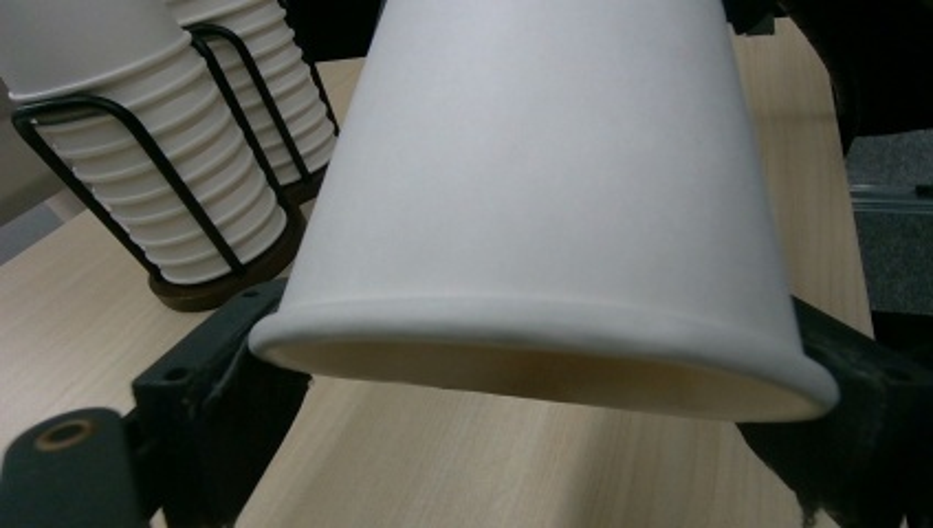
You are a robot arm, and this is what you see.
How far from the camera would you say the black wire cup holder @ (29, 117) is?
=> The depth is 22.6 centimeters.
